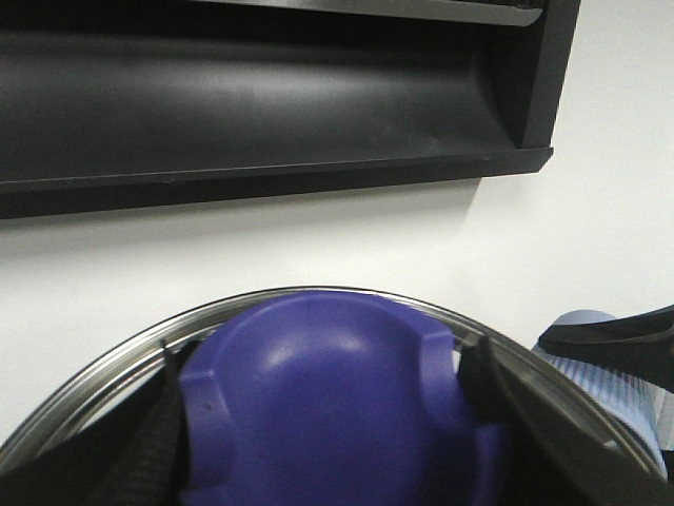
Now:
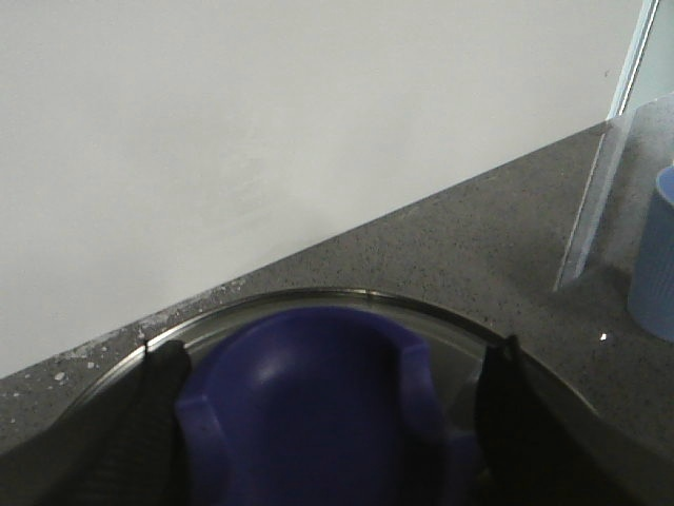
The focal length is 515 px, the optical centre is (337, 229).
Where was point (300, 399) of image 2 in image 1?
moved
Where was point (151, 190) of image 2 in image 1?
hidden
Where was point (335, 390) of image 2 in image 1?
moved
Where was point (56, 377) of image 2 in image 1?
out of view
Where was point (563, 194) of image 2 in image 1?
hidden
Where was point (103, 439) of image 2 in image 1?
on the gripper
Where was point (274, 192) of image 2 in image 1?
hidden
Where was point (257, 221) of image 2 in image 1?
hidden
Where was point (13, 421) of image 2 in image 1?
out of view
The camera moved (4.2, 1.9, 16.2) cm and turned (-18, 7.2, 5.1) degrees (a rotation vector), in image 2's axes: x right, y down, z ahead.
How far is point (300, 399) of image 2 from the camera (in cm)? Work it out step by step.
In image 1: it moved, so can't triangulate
Estimated depth ~ 9.9 cm
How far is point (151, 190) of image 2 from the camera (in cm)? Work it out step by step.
In image 1: hidden, so can't triangulate
Estimated depth ~ 35.0 cm
